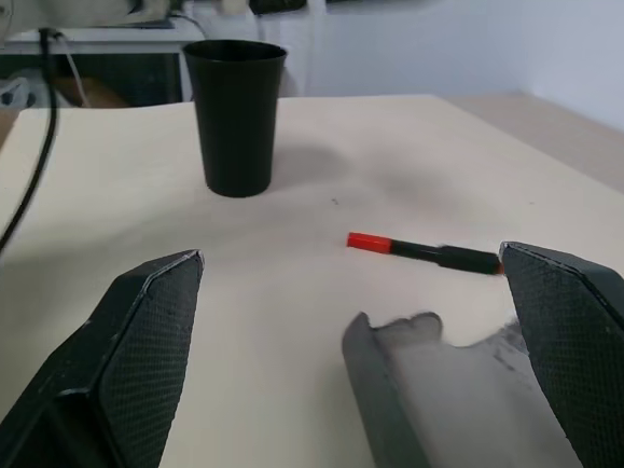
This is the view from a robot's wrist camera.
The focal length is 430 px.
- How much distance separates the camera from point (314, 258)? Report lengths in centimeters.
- 30.1 cm
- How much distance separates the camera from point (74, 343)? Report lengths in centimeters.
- 6.0 cm
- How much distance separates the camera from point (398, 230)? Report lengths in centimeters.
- 33.7 cm
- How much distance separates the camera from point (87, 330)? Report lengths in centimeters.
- 6.2 cm
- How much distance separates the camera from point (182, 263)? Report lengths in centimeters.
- 8.9 cm
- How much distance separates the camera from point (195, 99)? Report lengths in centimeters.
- 31.8 cm
